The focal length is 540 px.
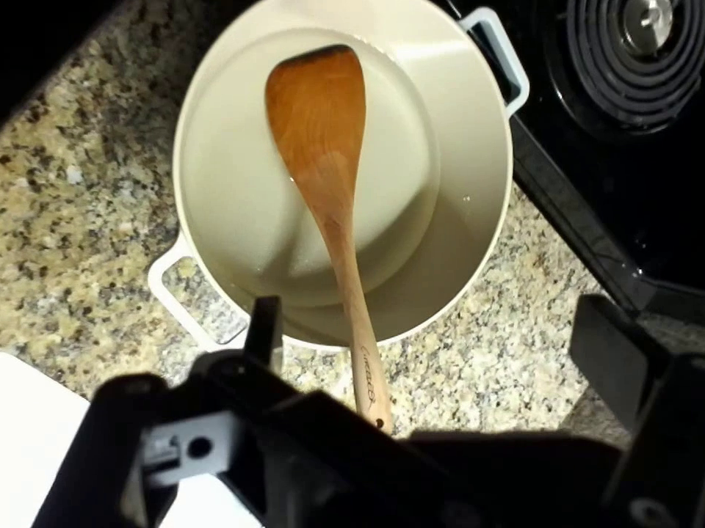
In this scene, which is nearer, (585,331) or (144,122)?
(585,331)

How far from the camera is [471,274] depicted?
0.417 metres

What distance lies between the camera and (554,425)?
0.619m

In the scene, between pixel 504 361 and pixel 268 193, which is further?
pixel 504 361

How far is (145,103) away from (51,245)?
4.96 inches

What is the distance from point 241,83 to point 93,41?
10.7cm

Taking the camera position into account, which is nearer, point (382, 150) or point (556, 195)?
point (382, 150)

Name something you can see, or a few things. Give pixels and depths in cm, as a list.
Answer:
- steel sink (32,411): 53.9 cm

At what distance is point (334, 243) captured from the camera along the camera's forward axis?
0.400m

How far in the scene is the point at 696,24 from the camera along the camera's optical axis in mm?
516

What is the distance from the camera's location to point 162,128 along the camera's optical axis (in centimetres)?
40.6

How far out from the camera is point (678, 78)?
20.54 inches

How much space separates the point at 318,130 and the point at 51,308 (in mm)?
245

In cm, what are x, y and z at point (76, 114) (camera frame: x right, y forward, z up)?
(-19.9, 38.2, 10.8)

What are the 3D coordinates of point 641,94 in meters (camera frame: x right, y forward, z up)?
(0.265, 0.508, 0.156)

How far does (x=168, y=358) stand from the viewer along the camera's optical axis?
17.06 inches

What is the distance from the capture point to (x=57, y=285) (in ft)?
1.291
